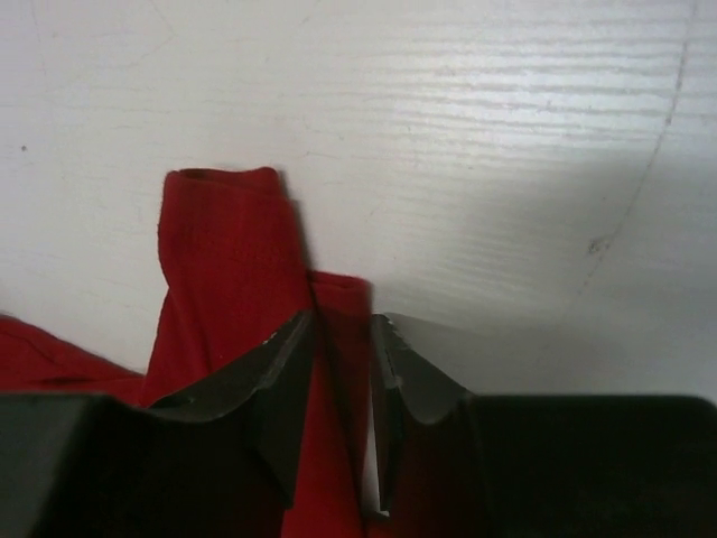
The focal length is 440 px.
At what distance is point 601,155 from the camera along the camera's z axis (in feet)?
0.37

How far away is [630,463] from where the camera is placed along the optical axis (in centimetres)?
3.1

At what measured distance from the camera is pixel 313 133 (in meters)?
0.15

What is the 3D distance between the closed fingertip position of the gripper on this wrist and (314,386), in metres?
0.03

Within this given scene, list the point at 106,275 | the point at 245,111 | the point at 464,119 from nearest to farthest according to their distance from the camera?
the point at 464,119
the point at 245,111
the point at 106,275

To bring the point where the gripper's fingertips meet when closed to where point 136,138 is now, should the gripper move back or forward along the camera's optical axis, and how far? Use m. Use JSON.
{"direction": "forward", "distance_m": 0.036}

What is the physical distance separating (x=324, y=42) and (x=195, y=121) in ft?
0.20

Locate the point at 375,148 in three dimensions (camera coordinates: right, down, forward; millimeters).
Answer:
(5, -40, 138)

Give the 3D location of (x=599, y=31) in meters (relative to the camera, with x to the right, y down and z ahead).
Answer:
(0.059, -0.060, 0.106)

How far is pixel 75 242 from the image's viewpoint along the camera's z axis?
220 millimetres

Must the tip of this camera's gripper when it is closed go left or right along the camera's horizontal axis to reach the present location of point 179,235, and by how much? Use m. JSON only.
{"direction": "left", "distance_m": 0.062}

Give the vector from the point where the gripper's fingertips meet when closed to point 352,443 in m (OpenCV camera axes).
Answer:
(0.004, 0.048, 0.019)

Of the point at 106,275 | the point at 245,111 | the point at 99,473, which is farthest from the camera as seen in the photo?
the point at 106,275

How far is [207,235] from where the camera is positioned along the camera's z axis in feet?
0.54

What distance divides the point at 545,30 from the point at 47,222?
0.24 meters

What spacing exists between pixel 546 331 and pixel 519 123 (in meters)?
0.06

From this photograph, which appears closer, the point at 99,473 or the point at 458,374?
the point at 99,473

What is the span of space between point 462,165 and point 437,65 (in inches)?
1.15

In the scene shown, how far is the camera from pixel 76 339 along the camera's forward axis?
23.8 cm

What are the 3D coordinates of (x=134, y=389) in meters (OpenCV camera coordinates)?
(-0.107, 0.054, 0.208)

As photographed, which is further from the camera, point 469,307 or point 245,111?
point 245,111

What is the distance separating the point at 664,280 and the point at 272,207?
11.9cm

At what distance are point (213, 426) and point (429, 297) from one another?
98 mm

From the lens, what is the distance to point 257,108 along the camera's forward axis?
0.15m

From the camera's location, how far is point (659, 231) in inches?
4.32

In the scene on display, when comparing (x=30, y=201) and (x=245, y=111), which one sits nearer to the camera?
(x=245, y=111)

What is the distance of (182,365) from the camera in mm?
193
